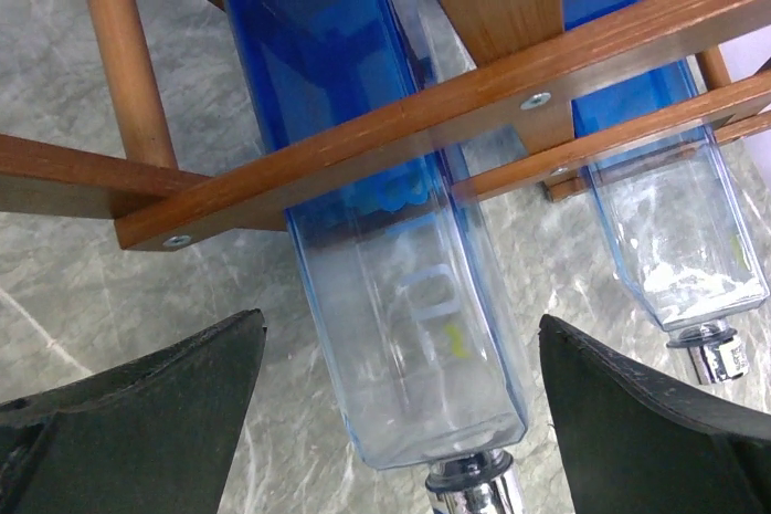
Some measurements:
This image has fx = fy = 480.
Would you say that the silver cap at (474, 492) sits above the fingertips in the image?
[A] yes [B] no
B

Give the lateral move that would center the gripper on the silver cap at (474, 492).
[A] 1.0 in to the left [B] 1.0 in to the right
B

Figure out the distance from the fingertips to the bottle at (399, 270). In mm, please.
19 mm

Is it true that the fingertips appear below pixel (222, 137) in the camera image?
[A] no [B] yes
B

